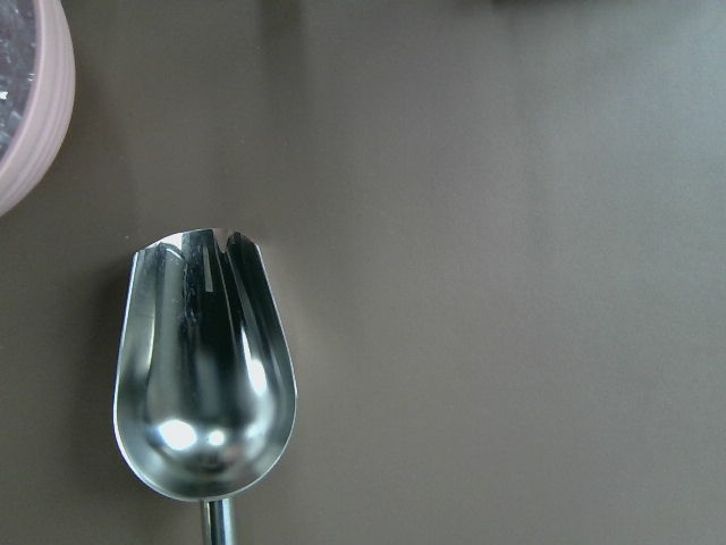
If I'm looking through this camera, how far away is the pink bowl?
Answer: ~21.5 centimetres
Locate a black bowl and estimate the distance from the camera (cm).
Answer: no black bowl visible
I want to know how far the surface at (580, 386) is from the surface at (5, 102).
Answer: ~35.8 centimetres
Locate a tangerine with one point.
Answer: no tangerine in view
Which sits further from the lens, the surface at (40, 60) or the surface at (419, 510)?
Answer: the surface at (419, 510)
